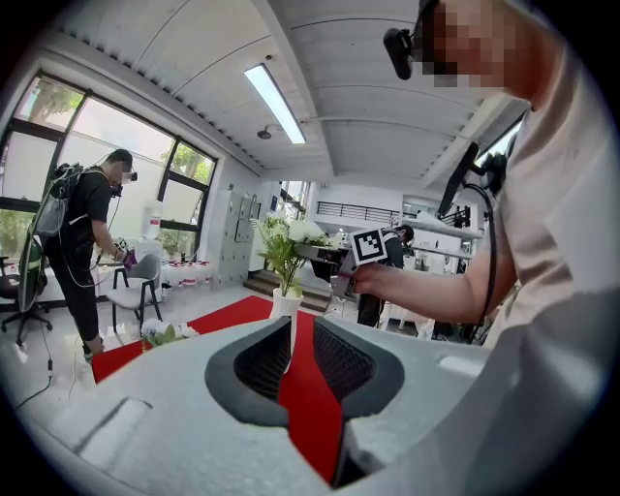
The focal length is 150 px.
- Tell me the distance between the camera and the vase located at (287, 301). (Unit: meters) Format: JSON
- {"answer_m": 0.32}
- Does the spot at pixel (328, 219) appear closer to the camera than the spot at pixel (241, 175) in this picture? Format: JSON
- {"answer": false}
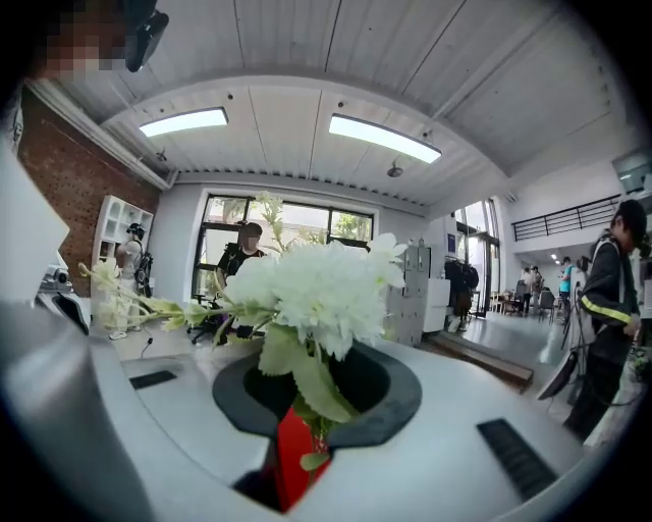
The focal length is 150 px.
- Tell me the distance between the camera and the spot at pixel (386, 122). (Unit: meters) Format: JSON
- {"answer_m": 1.31}
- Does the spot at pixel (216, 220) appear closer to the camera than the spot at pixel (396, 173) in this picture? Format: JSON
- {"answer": false}
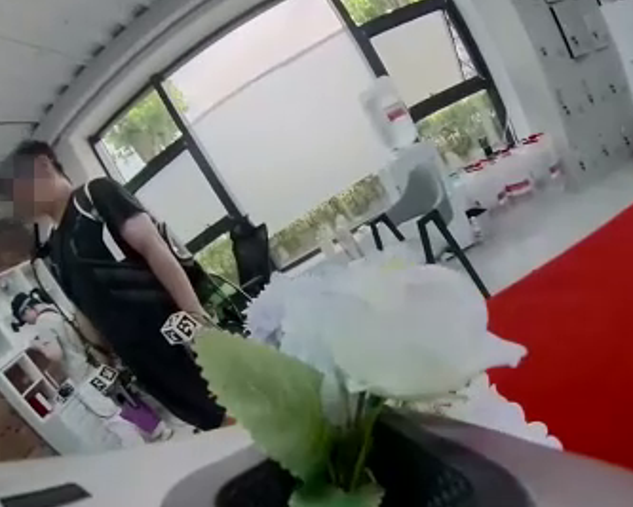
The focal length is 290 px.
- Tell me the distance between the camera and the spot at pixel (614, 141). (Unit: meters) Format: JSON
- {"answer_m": 1.52}
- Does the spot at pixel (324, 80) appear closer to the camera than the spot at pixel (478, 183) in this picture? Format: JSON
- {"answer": false}
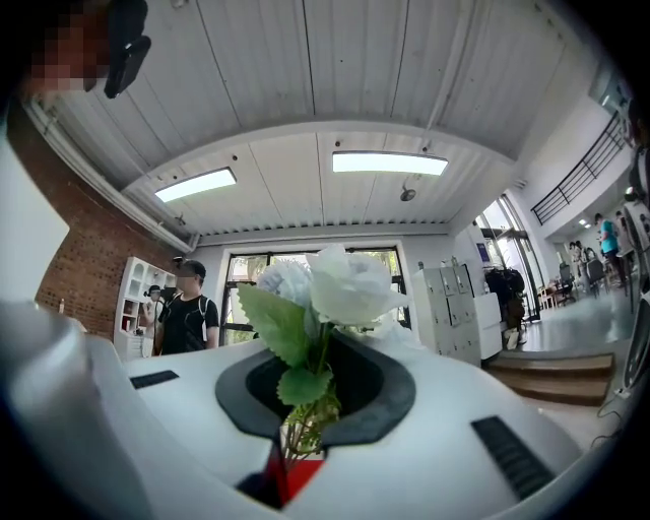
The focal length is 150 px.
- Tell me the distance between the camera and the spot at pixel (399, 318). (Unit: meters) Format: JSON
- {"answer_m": 2.66}
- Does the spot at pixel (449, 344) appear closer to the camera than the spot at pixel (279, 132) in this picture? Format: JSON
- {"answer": false}
